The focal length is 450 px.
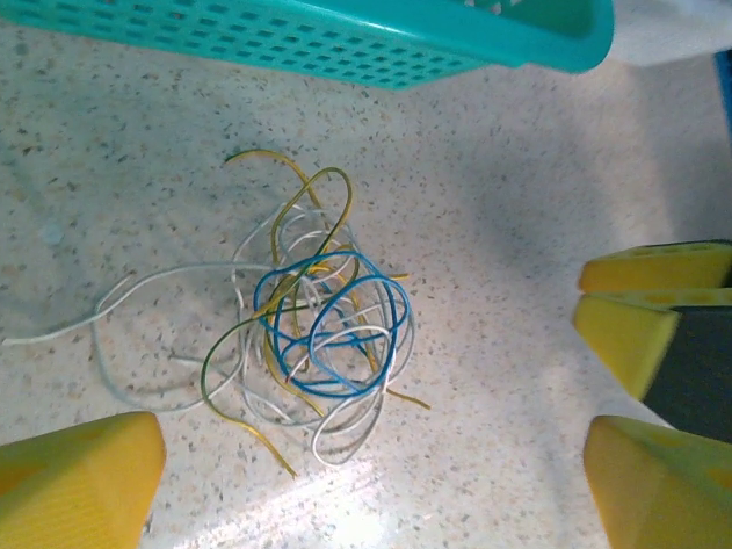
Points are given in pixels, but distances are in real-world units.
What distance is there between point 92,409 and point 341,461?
11.2 cm

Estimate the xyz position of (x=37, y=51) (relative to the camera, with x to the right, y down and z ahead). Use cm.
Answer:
(-12.7, -8.6, 17.2)

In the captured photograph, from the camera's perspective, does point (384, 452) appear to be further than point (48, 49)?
Yes

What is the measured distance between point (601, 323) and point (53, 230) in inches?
8.26

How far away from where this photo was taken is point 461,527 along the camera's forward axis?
0.828 feet

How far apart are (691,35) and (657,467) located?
1.103ft

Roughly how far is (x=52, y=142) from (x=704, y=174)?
558 mm

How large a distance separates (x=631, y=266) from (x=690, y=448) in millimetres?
161

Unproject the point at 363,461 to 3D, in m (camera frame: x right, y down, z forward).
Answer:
(-0.001, 0.093, 0.225)

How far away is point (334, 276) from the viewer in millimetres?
228

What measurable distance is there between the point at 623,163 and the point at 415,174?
0.751 ft

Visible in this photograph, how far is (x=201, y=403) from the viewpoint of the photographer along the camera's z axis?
0.189 metres

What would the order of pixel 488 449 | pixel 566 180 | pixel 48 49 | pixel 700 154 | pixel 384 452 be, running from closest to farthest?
1. pixel 48 49
2. pixel 384 452
3. pixel 488 449
4. pixel 566 180
5. pixel 700 154

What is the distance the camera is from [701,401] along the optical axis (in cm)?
14.6

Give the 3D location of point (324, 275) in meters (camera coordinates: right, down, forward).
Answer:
(-0.021, 0.001, 0.226)

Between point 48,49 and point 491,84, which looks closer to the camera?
point 48,49

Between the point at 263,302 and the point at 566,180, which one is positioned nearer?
the point at 263,302

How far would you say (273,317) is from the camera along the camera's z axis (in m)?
0.206

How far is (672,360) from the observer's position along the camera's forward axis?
148mm

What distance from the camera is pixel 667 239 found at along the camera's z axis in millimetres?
408

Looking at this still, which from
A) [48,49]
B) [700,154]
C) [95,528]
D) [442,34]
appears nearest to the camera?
[95,528]

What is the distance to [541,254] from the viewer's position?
31.3cm

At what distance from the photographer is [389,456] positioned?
0.765ft
